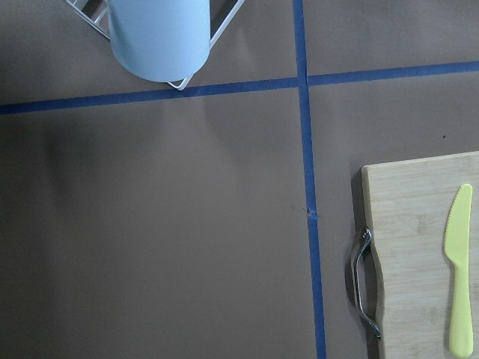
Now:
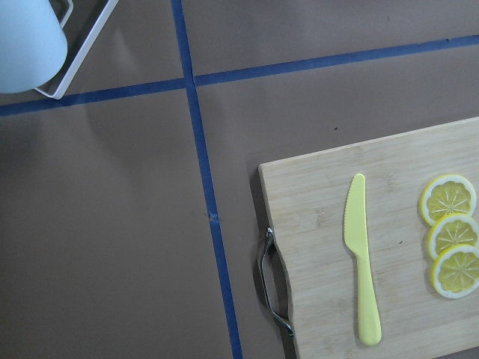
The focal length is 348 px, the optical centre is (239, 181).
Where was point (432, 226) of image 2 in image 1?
out of view
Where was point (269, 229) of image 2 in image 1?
[368, 231]
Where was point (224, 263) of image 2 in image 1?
[318, 259]
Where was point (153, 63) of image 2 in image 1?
[269, 62]
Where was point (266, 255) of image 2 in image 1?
[360, 255]
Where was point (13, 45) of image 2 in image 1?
[179, 39]
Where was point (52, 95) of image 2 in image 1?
[178, 86]
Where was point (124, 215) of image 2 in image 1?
[229, 203]
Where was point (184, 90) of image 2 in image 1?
[297, 88]
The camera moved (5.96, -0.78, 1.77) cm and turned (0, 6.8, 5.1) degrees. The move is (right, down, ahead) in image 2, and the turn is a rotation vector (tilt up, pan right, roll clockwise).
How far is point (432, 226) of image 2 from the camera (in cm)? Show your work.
In image 1: out of view, so can't triangulate
Estimated depth ≈ 34.7 cm
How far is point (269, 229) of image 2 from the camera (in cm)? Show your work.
In image 1: (368, 231)
Lens distortion: small
Without the rotation = (368, 231) rotated by (0, -6.8, -5.1) degrees = (327, 220)
Shift in x = 327 - 269 = 58 px
Pixels from centre = 327 - 239 = 88 px
Depth = (focal length × move right - pixels from centre × move ahead) / shift = (348 × 5.96 - 88 × 1.77) / 58 = (2074.08 - 155.76) / 58 = 1918.32 / 58 = 33.1 cm
